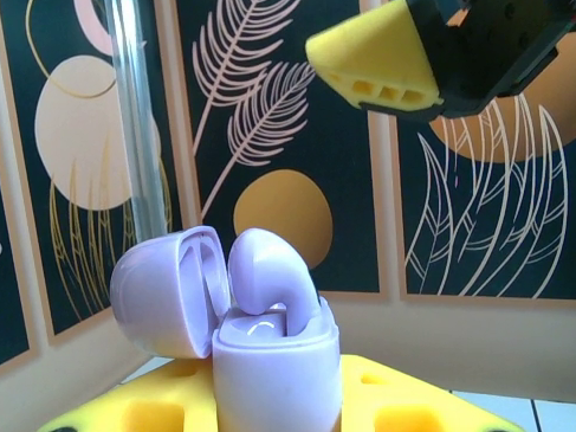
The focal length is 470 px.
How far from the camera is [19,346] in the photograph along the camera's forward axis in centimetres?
61.8

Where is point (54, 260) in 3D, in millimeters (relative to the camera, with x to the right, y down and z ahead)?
(-343, 66, 677)

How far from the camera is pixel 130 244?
835mm

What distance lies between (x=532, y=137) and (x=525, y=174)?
0.05 m

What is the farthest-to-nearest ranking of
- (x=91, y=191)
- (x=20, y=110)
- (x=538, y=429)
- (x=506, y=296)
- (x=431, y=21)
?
(x=91, y=191)
(x=506, y=296)
(x=20, y=110)
(x=538, y=429)
(x=431, y=21)

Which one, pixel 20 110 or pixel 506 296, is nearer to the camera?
pixel 20 110

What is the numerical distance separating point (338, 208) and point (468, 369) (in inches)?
12.34

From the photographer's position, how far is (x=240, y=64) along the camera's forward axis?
0.76 metres

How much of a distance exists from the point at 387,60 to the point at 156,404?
0.620ft

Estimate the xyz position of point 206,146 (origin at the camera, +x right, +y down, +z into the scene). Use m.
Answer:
(-0.142, -0.121, 0.808)

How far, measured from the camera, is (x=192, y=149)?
0.82m

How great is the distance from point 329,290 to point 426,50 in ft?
1.94

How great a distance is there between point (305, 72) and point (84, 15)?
37.1 cm

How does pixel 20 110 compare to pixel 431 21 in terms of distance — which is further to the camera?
pixel 20 110

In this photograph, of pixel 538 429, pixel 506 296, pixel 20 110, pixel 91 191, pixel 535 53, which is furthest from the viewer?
pixel 91 191

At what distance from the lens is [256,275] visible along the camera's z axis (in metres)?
0.08

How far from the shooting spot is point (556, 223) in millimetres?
640

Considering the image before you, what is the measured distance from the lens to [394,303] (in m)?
0.74

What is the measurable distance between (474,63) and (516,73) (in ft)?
0.07

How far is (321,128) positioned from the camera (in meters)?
0.73

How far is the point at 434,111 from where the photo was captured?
23.0cm

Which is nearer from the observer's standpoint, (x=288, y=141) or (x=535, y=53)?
(x=535, y=53)

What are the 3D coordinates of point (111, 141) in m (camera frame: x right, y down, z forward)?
(-0.304, -0.128, 0.794)
